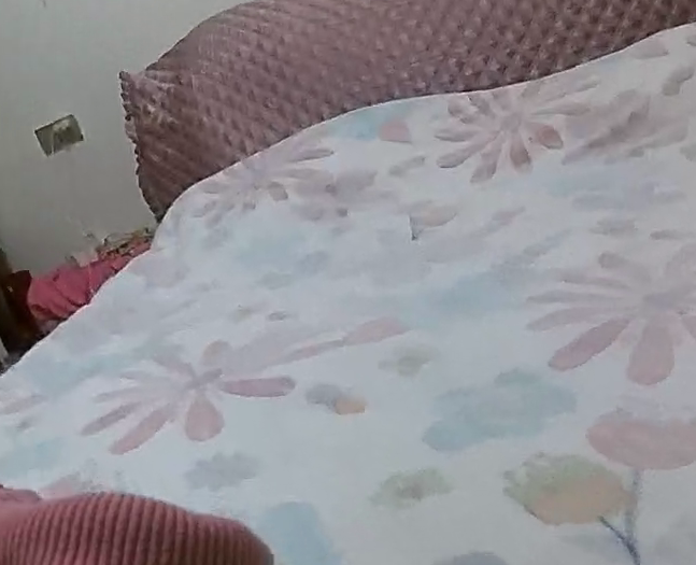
So how far away from us is the spot at pixel (x=327, y=334) in this picture?

1.10 m

From the camera's point of view, is the spot at pixel (x=123, y=308) or the spot at pixel (x=223, y=34) farther away?

The spot at pixel (x=223, y=34)

What's the distance between the spot at pixel (x=515, y=533) and the spot at pixel (x=327, y=334)?

0.55 m

So how far away from us is the spot at pixel (x=96, y=50) in this picture?

2.57 m

Can you tell if the spot at pixel (x=158, y=494) is closer to the camera than the spot at pixel (x=515, y=533)?

No

How far is the spot at pixel (x=45, y=136) away from the spot at pixel (x=123, y=308)?

1.39 m

Please tell me the depth of the spot at pixel (x=45, y=136) as seen from the camera.

2.73 m

